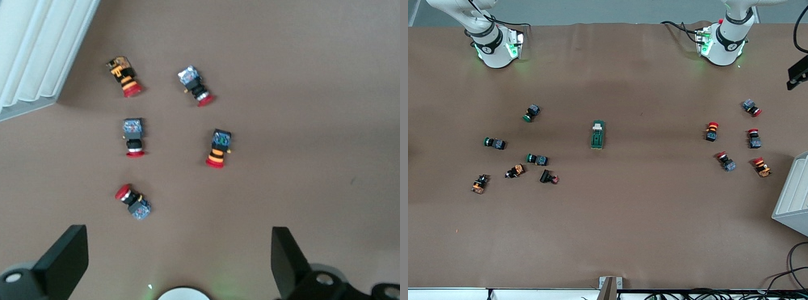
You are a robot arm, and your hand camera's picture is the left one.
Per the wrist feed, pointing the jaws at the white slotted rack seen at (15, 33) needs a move up.
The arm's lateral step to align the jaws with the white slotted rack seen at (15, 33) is 22.3 centimeters left.
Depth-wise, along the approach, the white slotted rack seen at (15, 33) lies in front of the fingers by 24.3 centimeters.
